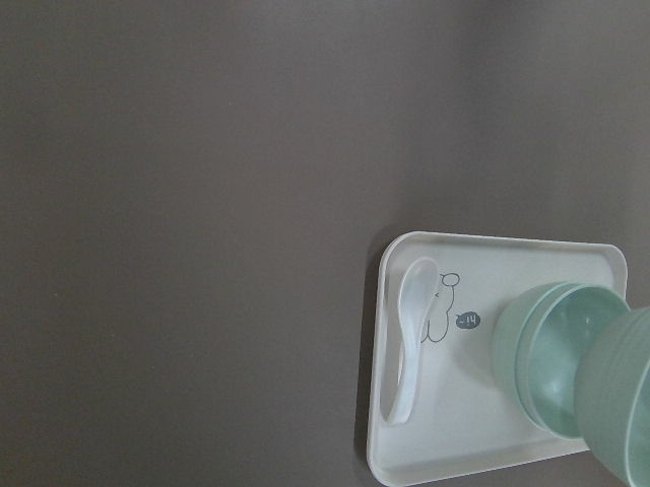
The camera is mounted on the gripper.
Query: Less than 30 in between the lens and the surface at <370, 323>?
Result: yep
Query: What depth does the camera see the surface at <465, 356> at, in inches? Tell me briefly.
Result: The surface at <465, 356> sits about 17.3 in away.
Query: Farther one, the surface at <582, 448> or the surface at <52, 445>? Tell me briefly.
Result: The more distant is the surface at <582, 448>.
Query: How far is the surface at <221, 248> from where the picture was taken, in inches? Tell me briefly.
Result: Maybe 13.4 in.
